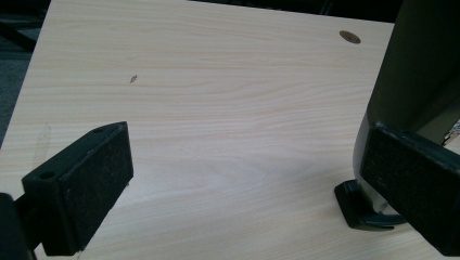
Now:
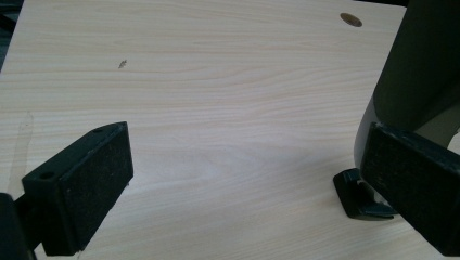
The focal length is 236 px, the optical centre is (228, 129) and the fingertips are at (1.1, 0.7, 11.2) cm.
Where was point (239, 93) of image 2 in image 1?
[243, 107]
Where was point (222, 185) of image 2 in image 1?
[228, 195]
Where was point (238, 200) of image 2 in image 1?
[242, 209]
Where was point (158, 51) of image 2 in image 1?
[167, 67]
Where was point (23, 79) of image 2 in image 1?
[42, 93]
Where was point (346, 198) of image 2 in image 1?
[347, 208]
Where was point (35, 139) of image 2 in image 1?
[52, 149]
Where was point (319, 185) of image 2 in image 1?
[321, 196]
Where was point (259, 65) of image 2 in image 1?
[263, 80]
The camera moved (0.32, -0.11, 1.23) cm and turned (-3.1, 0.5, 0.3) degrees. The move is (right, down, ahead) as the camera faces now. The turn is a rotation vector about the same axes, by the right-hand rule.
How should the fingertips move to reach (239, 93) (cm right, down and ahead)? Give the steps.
Match in image 1: (243, 107)
Lens distortion: small
With the camera's turn undone = (243, 107) rotated by (3.1, -0.5, -0.3) degrees = (241, 94)
Disparity in x = 241 - 239 = 2 px, too small to triangulate
Depth ~ 28.5 cm
Right of the camera = (x - centre x) * depth / focal length = (239 - 228) * 28.5 / 236 = 1.3 cm
Down from the camera = (y - centre y) * depth / focal length = (93 - 129) * 28.5 / 236 = -4.3 cm
Offset = (right, down, depth) - fingertips = (1.3, -4.3, 28.5) - (1.1, 0.7, 11.2) = (0.2, -5.0, 17.3) cm
Would the fingertips close on that exact spot? no
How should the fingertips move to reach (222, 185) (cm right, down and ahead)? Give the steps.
Match in image 1: (228, 195)
Lens distortion: small
With the camera's turn undone = (228, 195) rotated by (3.1, -0.5, -0.3) degrees = (226, 181)
Disparity in x = 226 - 222 = 4 px, too small to triangulate
Depth ~ 21.5 cm
Right of the camera = (x - centre x) * depth / focal length = (222 - 228) * 21.5 / 236 = -0.5 cm
Down from the camera = (y - centre y) * depth / focal length = (185 - 129) * 21.5 / 236 = 5.1 cm
Offset = (right, down, depth) - fingertips = (-0.5, 5.1, 21.5) - (1.1, 0.7, 11.2) = (-1.6, 4.4, 10.3) cm
Would the fingertips close on that exact spot? no
